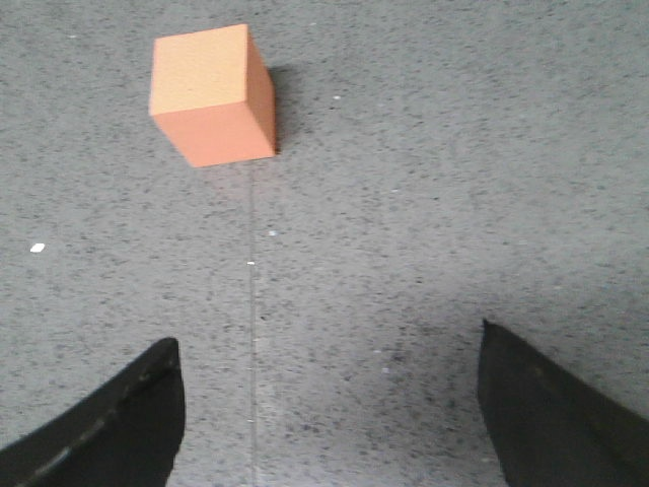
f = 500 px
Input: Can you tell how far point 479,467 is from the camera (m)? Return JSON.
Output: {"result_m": 0.254}
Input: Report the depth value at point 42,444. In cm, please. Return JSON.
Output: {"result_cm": 7.3}
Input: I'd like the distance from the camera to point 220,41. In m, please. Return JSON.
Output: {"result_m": 0.315}
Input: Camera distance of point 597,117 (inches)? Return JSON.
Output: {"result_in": 12.6}
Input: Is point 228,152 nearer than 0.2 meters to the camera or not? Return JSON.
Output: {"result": false}
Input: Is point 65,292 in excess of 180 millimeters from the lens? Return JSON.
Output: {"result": true}
